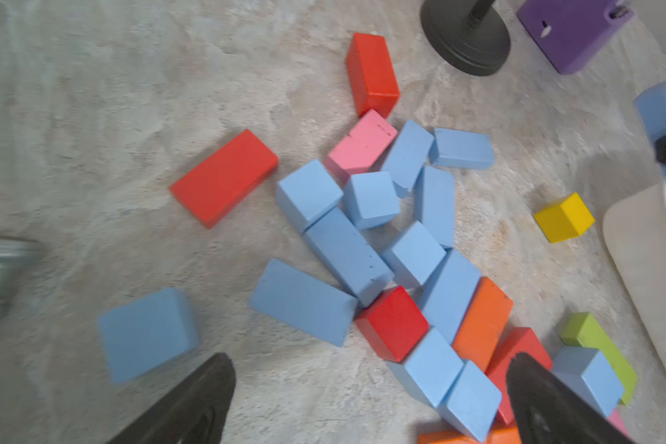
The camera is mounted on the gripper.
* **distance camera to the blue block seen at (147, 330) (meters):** 0.13
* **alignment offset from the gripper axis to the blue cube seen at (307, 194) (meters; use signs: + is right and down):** [-0.04, -0.01]
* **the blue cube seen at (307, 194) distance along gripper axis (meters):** 0.09
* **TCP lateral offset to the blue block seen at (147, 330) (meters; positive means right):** -0.10
